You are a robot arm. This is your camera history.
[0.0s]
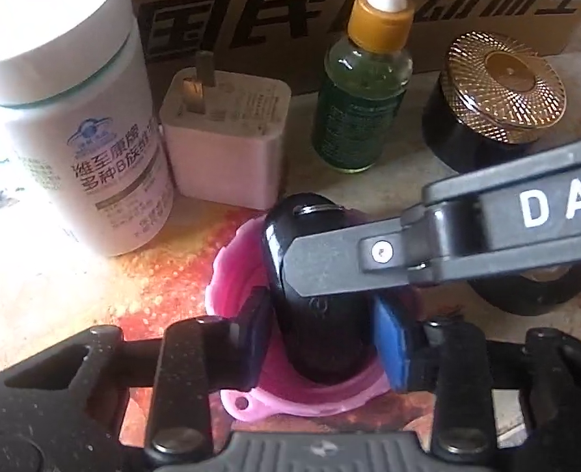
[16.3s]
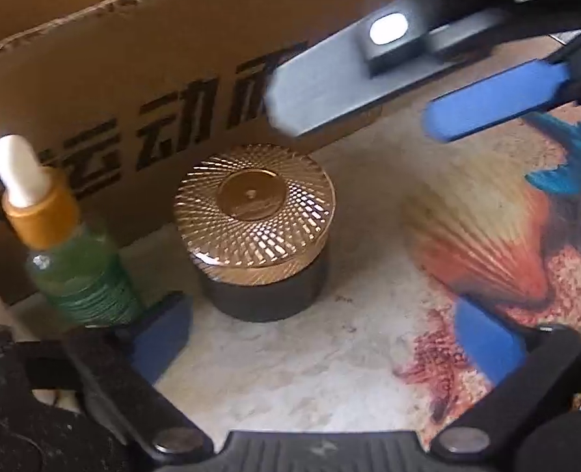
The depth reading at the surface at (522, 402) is 6.9 centimeters.
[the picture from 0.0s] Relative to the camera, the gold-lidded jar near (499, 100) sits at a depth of 18.1 centimeters.
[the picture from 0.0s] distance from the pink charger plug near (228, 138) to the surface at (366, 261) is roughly 7.0 centimeters
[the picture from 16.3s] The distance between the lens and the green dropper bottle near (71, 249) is 14.3 centimeters.
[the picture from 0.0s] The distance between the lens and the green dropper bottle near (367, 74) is 16.3 centimeters.
